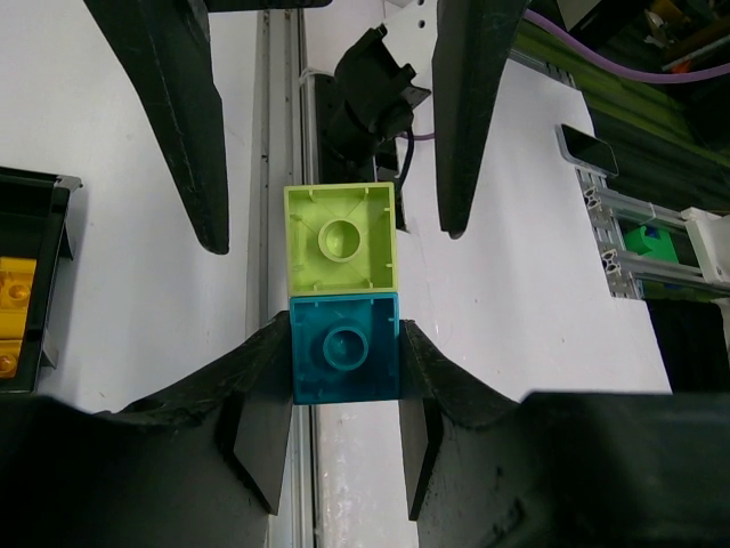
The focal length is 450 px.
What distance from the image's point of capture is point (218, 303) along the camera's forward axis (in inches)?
16.26

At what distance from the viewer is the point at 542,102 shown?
82.2cm

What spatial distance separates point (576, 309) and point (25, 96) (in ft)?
2.295

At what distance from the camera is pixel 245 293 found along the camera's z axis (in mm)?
429

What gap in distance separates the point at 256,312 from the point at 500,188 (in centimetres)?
42.5

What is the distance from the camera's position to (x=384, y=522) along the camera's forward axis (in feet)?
1.343

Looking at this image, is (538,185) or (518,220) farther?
(538,185)

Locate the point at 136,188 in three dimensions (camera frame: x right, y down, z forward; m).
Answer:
(-0.213, -0.083, 0.415)

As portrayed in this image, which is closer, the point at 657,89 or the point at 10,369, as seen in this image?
the point at 10,369

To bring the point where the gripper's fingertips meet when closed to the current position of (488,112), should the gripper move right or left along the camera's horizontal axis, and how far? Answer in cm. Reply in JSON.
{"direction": "right", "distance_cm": 3.5}

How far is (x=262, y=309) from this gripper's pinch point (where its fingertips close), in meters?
0.300

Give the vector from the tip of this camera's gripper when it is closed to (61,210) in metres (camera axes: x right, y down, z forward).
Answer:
(-0.203, -0.063, 0.155)

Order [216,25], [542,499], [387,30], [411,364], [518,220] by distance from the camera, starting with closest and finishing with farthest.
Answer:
[542,499], [411,364], [387,30], [216,25], [518,220]

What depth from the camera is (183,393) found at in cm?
8.3

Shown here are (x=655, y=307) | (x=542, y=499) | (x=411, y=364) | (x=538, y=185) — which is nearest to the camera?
(x=542, y=499)

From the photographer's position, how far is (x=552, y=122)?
0.813 m

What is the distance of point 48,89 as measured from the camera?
40.8 centimetres

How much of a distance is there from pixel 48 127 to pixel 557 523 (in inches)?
19.39

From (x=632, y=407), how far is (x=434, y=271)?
1.725ft

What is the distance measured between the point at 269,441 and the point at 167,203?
0.373 metres

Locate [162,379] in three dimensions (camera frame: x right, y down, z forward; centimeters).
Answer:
(-16.8, 8.4, 36.9)

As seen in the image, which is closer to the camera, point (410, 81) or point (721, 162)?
point (410, 81)

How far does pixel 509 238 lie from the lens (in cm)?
64.2

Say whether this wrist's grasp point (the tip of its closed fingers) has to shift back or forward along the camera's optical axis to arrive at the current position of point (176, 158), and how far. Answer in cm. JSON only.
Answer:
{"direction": "back", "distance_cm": 4.5}

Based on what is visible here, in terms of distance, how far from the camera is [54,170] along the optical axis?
1.266ft

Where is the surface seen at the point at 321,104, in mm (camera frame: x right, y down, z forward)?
(-53, -210, 541)

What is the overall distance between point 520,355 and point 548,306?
0.102 m
